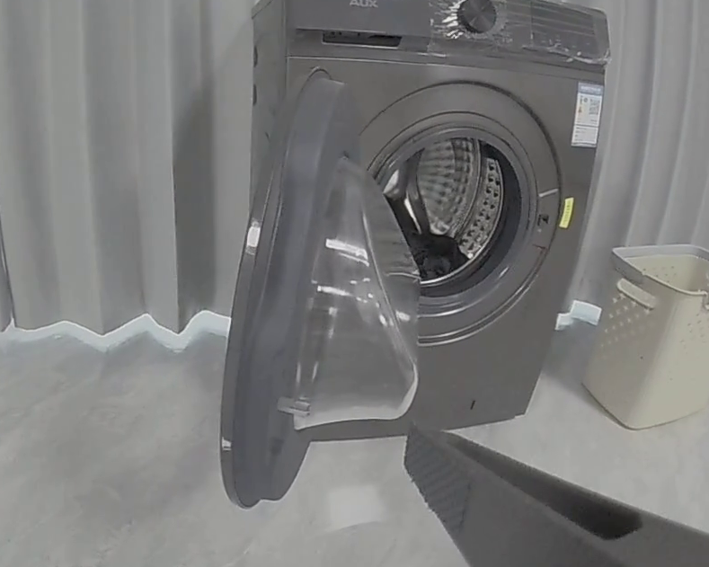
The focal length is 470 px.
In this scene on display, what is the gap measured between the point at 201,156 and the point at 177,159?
0.074 m

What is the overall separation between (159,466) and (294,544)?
28.5 cm

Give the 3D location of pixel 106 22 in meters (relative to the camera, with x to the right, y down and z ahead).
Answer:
(-0.501, -0.564, 0.798)

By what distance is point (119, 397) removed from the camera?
0.947 metres

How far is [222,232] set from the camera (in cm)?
115.8

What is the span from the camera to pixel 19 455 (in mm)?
724

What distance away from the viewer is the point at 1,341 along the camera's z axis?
100.2 cm

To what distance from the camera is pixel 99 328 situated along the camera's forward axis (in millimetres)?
1093

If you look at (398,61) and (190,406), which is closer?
(398,61)

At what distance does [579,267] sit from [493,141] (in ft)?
2.965

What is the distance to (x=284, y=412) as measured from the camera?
35.6 cm

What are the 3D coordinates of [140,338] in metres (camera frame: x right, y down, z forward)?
(-0.557, 0.162, 1.167)

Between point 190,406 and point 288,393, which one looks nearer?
point 288,393

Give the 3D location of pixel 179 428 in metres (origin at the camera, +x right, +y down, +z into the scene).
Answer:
(-0.340, 0.308, 0.910)

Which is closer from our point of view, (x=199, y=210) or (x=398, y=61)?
(x=398, y=61)

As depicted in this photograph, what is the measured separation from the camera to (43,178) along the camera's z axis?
0.921 metres

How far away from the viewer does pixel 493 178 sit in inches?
35.44

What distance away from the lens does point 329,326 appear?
400 millimetres

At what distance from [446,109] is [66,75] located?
79.1cm

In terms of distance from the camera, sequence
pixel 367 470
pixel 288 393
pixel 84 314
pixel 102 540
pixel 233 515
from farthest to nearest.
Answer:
1. pixel 84 314
2. pixel 367 470
3. pixel 233 515
4. pixel 102 540
5. pixel 288 393

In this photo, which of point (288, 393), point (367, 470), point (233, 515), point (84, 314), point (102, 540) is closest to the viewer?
point (288, 393)

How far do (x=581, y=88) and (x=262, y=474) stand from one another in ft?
2.622

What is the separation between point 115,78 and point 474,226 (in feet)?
2.756
